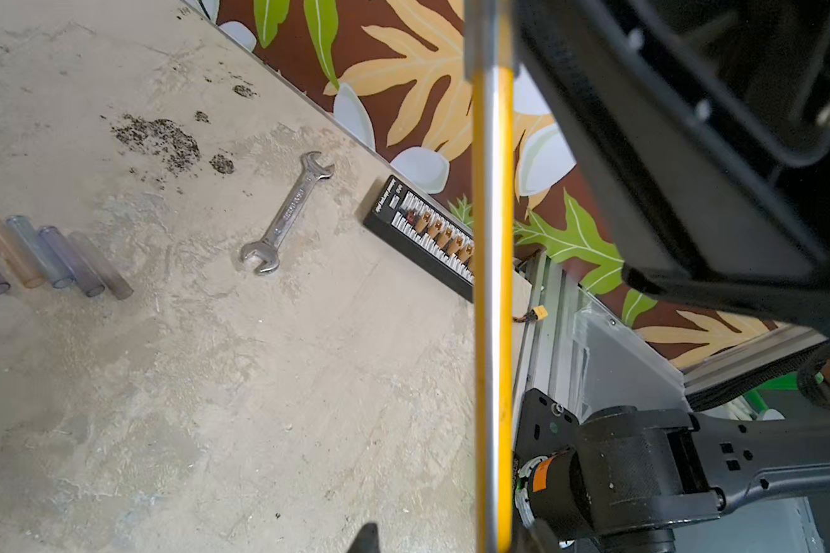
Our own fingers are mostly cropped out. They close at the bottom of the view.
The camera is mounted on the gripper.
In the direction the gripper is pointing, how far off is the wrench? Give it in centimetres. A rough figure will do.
30 centimeters
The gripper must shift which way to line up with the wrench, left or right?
left
